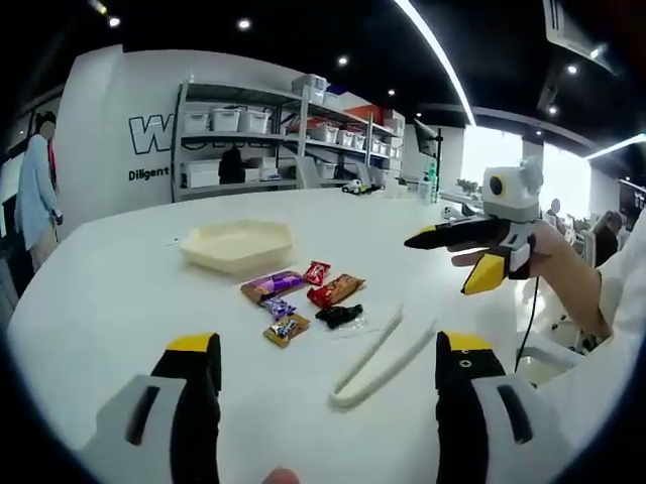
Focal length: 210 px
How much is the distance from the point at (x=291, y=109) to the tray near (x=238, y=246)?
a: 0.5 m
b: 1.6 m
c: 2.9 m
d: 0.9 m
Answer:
c
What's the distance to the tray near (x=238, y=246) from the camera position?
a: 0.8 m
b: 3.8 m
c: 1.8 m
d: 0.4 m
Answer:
d
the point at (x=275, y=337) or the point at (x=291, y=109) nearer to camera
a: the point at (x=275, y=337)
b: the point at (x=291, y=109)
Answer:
a
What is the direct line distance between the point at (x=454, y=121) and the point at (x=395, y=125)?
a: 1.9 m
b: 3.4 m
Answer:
a
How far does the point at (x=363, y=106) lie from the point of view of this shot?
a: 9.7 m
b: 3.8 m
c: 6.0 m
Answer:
b
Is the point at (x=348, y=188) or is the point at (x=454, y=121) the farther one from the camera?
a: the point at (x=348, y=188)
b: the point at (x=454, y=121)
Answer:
b
